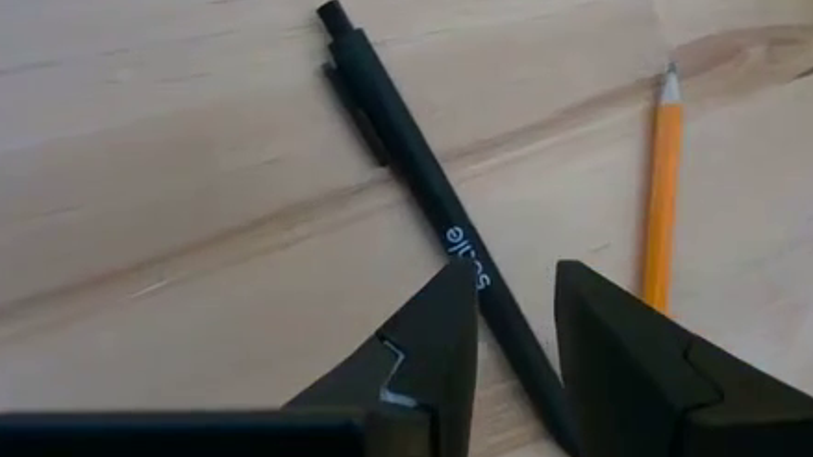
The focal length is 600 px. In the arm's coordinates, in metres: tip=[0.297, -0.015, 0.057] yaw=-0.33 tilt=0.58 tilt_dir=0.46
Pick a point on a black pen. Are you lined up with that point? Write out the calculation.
Black pen: pixel (421, 174)
Spot straight below the gripper: (414, 262)
Error right in the picture ≈ 0.001 m
Error up in the picture ≈ 0.022 m
Picture right, in the arm's axes = (cos(yaw), sin(yaw)) = (cos(-0.33), sin(-0.33)) = (0.946, -0.324)
Picture up, in the arm's axes = (-sin(yaw), cos(yaw)) = (0.324, 0.946)
Move = error right × picture right + error up × picture up = 0.001 × (0.946, -0.324) + 0.022 × (0.324, 0.946) = (0.008, 0.020) m
New position = tip + move = (0.297, -0.015) + (0.008, 0.020) = (0.305, 0.005) m
Length of the move = √(0.008² + 0.020²) = 0.022 m
Lined up (within 0.02 m)? 0.022 ≥ 0.02, so no
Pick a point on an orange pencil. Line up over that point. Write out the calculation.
Orange pencil: pixel (662, 193)
Spot straight below the gripper: (414, 262)
Error right in the picture ≈ 0.079 m
Error up in the picture ≈ 0.019 m
Picture right, in the arm's axes = (cos(yaw), sin(yaw)) = (cos(-0.33), sin(-0.33)) = (0.946, -0.324)
Picture up, in the arm's axes = (-sin(yaw), cos(yaw)) = (0.324, 0.946)
Move = error right × picture right + error up × picture up = 0.079 × (0.946, -0.324) + 0.019 × (0.324, 0.946) = (0.081, -0.008) m
New position = tip + move = (0.297, -0.015) + (0.081, -0.008) = (0.378, -0.023) m
Length of the move = √(0.081² + (-0.008)²) = 0.081 m
Lined up to begin with (within 0.02 m)? 0.081 ≥ 0.02, so no
